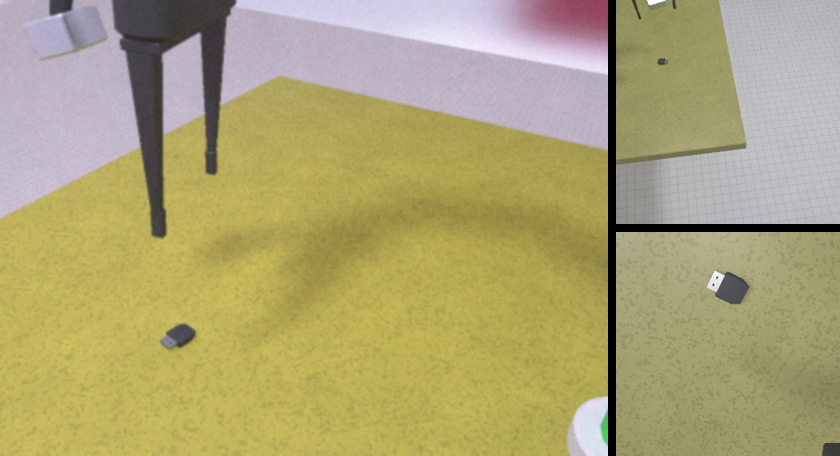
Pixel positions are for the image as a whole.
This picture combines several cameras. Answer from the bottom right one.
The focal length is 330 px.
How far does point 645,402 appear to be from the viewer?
0.948 feet

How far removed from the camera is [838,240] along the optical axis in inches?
9.63

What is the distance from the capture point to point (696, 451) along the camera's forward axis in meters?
0.310

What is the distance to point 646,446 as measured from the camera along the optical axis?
12.04 inches

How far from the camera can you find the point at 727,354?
0.275 m

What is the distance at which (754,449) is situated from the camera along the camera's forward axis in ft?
1.019

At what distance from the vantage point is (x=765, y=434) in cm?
30.5

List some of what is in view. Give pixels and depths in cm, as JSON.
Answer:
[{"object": "plug", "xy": [728, 287], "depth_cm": 24.6}]

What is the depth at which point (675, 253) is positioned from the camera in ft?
0.797
